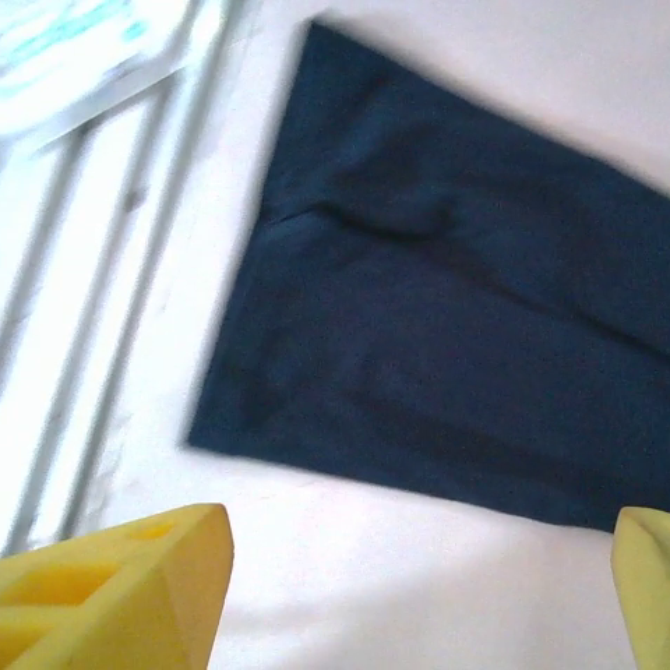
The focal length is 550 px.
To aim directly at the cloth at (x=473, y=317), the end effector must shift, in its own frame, down.
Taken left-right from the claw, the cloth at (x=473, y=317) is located 1.2 inches to the right.
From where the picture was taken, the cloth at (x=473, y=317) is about 13.4 inches away.
